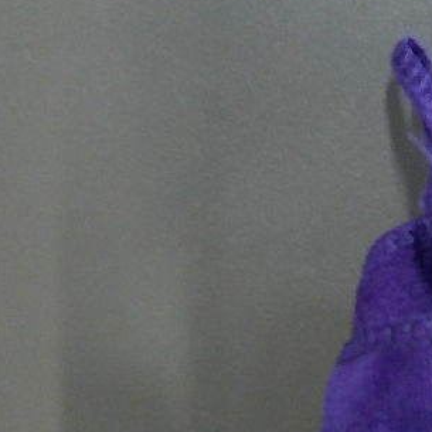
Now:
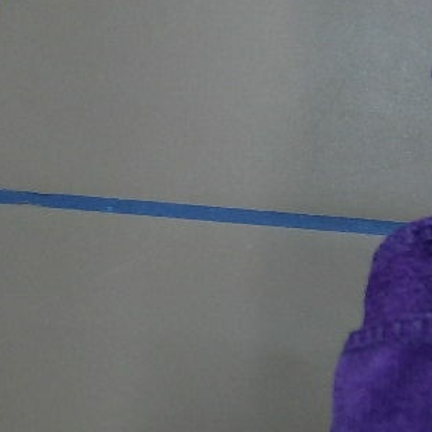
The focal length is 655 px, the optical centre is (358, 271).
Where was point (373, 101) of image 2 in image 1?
out of view
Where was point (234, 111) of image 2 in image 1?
out of view
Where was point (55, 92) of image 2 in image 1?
out of view
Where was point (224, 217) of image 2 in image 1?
out of view
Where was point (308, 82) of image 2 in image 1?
out of view
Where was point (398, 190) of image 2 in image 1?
out of view
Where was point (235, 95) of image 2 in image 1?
out of view
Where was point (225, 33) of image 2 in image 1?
out of view
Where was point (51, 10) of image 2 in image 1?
out of view
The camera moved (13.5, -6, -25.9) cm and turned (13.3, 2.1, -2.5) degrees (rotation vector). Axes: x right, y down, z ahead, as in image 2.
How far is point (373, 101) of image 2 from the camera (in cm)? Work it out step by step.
Same point in image 1: out of view, so can't triangulate
Depth ≈ 44.9 cm
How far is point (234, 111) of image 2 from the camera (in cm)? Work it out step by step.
Same point in image 1: out of view, so can't triangulate
Depth ≈ 44.9 cm
